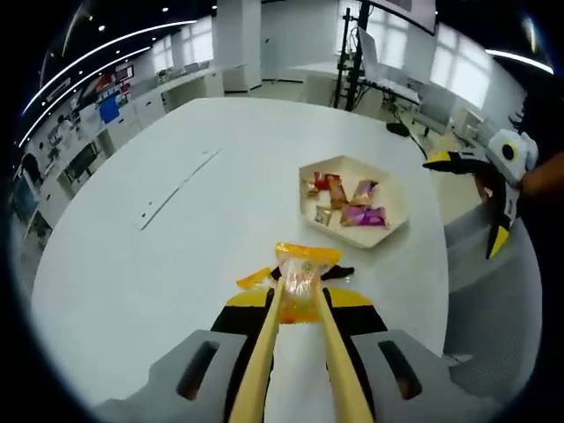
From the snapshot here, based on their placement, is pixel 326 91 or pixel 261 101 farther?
pixel 326 91

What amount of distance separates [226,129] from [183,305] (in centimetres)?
52.7

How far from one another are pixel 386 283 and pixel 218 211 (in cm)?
30.4

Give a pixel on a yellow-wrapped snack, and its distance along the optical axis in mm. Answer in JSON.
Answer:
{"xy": [302, 280], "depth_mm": 127}

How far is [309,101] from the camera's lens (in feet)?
7.460

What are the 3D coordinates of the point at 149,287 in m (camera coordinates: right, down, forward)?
(-0.237, 0.128, 0.211)

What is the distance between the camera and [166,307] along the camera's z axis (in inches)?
7.79

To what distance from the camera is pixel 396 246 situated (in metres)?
0.280

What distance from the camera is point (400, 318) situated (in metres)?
0.200

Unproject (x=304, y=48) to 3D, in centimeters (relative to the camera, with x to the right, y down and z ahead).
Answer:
(20.0, -363.1, 306.9)

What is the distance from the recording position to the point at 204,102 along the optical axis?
78.8 centimetres

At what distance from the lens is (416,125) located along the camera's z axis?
2484mm

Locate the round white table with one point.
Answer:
[132, 282]

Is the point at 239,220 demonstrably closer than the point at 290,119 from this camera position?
Yes

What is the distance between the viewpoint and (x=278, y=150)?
451mm

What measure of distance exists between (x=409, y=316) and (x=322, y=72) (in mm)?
2174

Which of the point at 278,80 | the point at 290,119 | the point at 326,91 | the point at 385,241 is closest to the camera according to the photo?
the point at 385,241

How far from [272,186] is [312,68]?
2172mm

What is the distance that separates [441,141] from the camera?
2308 mm

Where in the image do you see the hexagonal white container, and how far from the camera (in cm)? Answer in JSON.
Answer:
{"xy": [398, 198], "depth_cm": 31.7}
